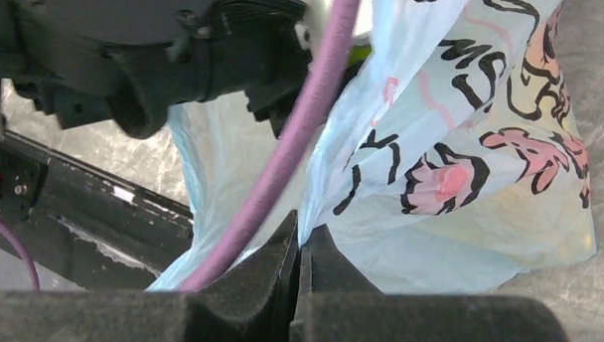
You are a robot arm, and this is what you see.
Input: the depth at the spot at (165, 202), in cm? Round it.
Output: about 45 cm
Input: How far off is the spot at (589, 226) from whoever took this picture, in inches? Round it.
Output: about 11 in
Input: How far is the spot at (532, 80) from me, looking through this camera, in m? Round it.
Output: about 0.27 m
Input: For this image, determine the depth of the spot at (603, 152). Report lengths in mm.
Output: about 305 mm
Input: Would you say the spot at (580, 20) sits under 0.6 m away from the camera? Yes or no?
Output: yes
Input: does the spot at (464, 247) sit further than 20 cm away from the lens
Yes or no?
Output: yes
